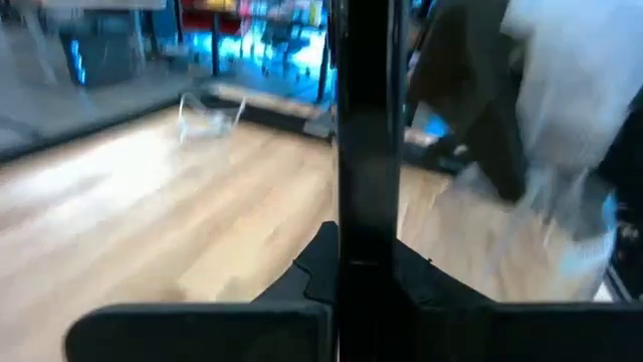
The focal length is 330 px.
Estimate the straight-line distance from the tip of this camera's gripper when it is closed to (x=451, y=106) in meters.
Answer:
0.086

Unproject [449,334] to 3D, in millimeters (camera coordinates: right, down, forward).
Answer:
(19, 23, 49)

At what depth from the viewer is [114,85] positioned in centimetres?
344.2

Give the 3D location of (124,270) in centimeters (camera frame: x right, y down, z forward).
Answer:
(-18.9, 8.1, 30.4)

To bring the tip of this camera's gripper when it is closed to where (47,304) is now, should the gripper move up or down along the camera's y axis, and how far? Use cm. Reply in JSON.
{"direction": "down", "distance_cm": 7.9}

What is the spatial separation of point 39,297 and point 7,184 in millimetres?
222

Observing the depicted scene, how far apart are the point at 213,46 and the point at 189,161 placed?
4142 mm

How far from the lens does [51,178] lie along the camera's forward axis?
0.421 metres

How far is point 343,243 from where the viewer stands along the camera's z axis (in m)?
0.069

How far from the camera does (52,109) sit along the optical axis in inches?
108.37

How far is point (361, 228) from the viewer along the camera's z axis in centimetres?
6.8

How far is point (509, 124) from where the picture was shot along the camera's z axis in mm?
121

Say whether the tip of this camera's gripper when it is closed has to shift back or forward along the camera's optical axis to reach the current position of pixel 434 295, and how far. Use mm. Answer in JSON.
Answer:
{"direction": "back", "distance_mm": 48}

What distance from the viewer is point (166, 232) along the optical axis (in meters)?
0.357

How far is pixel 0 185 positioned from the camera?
39.6 cm

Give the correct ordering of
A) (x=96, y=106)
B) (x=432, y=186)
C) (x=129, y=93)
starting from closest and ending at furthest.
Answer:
(x=432, y=186) < (x=96, y=106) < (x=129, y=93)

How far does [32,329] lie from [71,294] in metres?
0.035

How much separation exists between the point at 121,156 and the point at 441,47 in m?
0.503

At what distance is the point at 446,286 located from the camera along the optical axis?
0.065m

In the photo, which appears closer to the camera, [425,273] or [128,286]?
[425,273]

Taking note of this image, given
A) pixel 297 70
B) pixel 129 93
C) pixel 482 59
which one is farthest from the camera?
pixel 297 70

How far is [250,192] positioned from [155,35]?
4.583 meters

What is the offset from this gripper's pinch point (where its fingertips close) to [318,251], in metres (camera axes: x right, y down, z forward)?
(-0.011, -0.002, -0.028)

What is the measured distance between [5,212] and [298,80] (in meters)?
3.795

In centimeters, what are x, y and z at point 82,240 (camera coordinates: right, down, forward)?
(-24.9, 5.8, 33.2)

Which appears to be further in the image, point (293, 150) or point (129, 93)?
point (129, 93)

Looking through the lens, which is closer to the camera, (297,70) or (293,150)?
(293,150)
